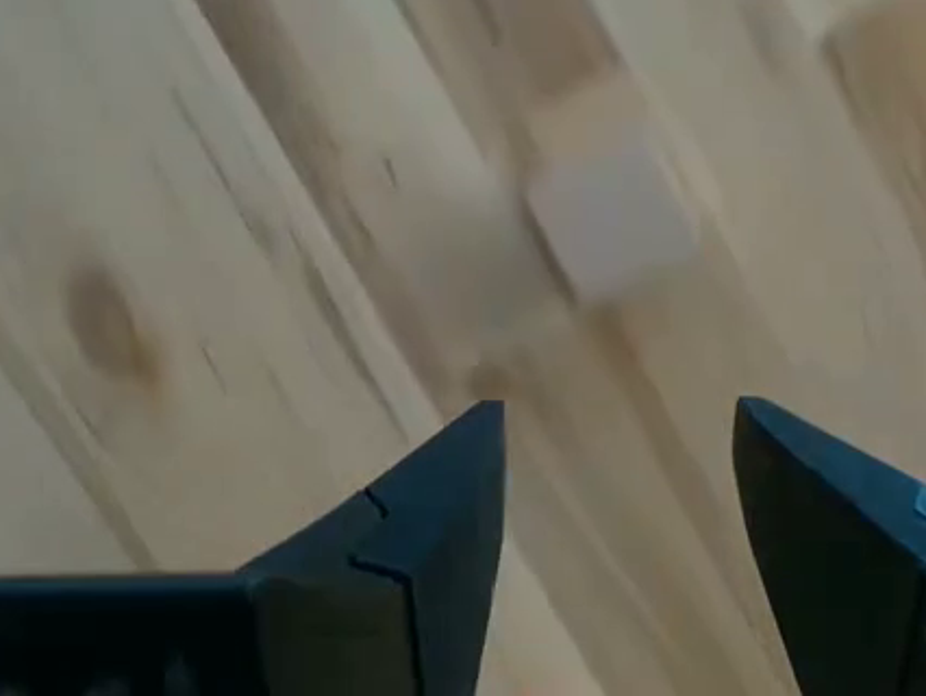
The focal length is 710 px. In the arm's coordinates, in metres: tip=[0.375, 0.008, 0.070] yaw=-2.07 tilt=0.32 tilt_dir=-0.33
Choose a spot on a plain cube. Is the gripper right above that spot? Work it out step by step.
Plain cube: at (607, 222)
Spot straight below the gripper: (618, 365)
Offset right in the picture ≈ -0.002 m
Offset up in the picture ≈ 0.038 m
Picture right, in the arm's axes = (cos(yaw), sin(yaw)) = (cos(-2.07), sin(-2.07)) = (-0.479, -0.878)
Picture up, in the arm's axes = (-sin(yaw), cos(yaw)) = (0.878, -0.479)
Move = offset right · picture right + offset up · picture up = -0.002 · (-0.479, -0.878) + 0.038 · (0.878, -0.479) = (0.034, -0.016) m
Goal = tip + move = (0.375, 0.008) + (0.034, -0.016) = (0.409, -0.008) m
Length of the move = √(0.034² + (-0.016)²) = 0.038 m
Lined up (within 0.02 m)? 0.038 ≥ 0.02, so no
